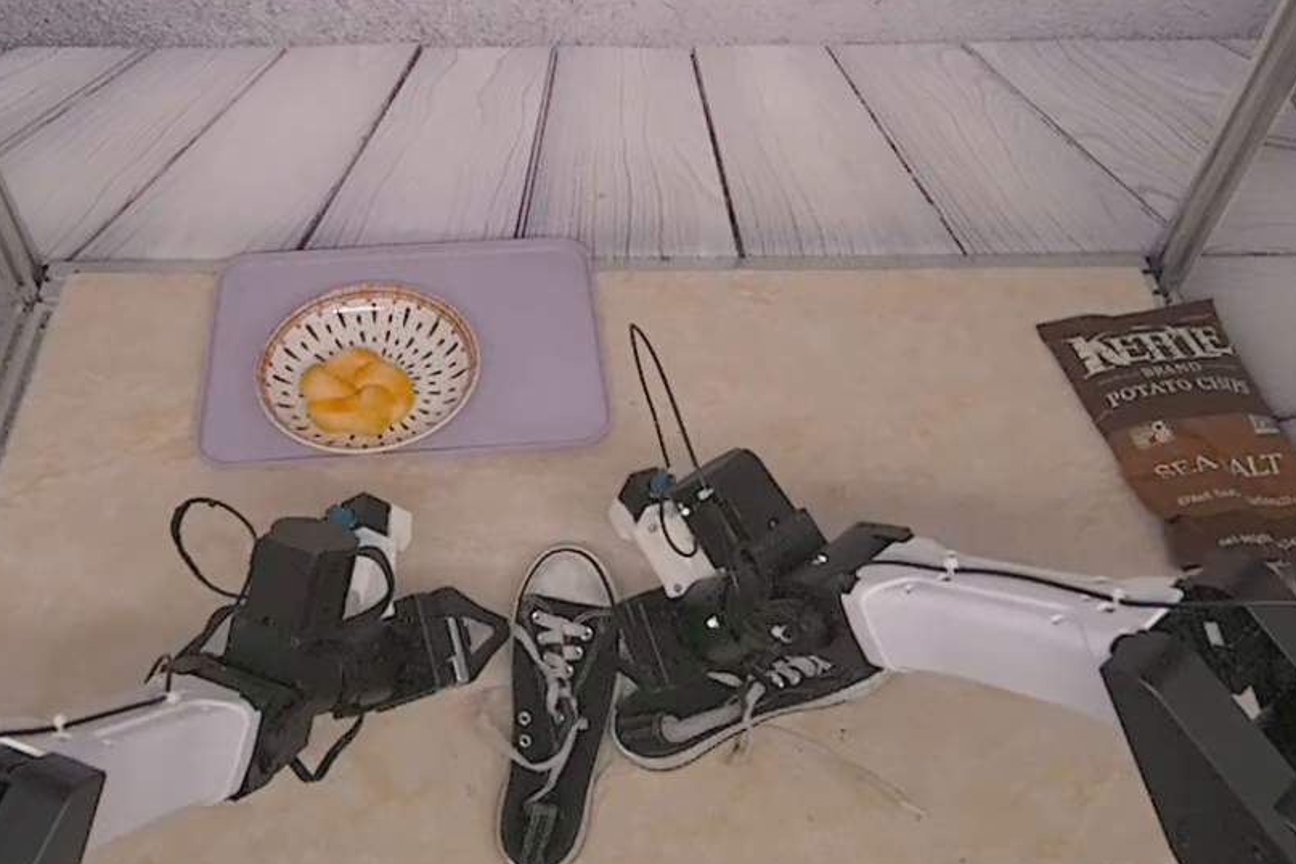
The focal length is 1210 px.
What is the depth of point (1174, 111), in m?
1.133
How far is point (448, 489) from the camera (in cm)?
106.8
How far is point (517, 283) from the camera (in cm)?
122.6
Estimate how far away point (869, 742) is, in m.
0.909
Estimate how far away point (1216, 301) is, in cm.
119.2
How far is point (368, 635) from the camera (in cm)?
80.3
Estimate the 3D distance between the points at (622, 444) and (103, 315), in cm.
53.9
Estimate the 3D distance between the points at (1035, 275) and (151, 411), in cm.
88.5
